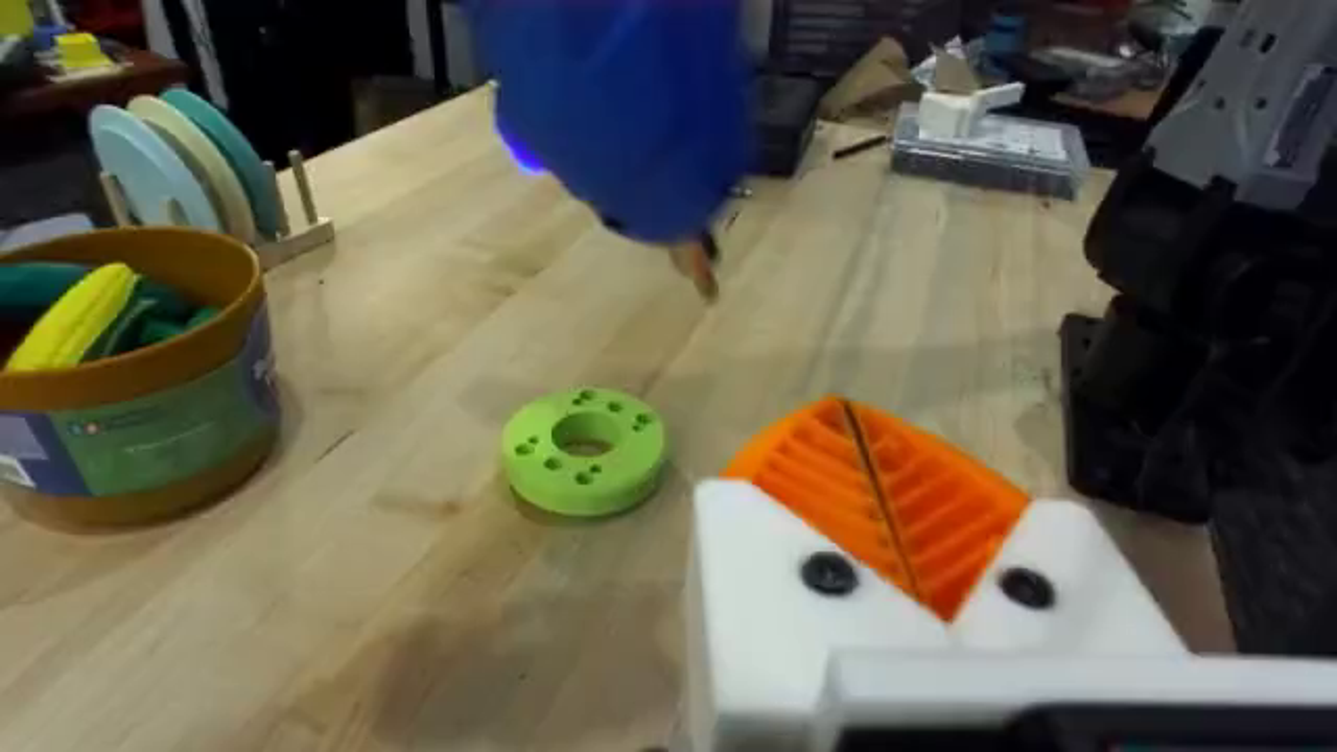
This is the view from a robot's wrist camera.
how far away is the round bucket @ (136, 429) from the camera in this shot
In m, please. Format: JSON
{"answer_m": 0.33}
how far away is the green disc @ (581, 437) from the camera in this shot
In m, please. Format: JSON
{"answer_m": 0.43}
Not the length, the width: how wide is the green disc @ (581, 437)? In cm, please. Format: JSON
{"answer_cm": 8}
